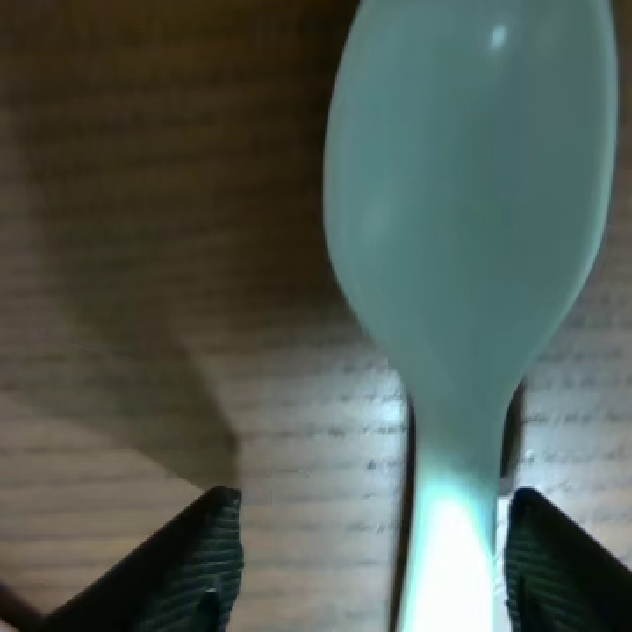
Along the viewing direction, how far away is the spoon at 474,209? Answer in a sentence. The range from the camera to the spoon at 474,209 is 68 millimetres.
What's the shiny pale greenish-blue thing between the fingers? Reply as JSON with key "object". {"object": "spoon"}
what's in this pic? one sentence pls A pale blue-green spoon lies on a brown wood-grain surface, with dark ridged gripper fingertips at the bottom edge.
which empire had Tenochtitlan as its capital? The Aztec Empire
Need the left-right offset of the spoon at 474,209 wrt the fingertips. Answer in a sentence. The side offset from the fingertips to the spoon at 474,209 works out to 15 millimetres right.
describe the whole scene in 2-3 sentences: A close-up wrist view looks down at a smooth, pale teal spoon on a brown wood-grain surface. Two black ridged gripper fingers sit on either side of its handle at the bottom of the frame. Bright glare hits the handle and part of the surface, and a soft shadow falls on the left.
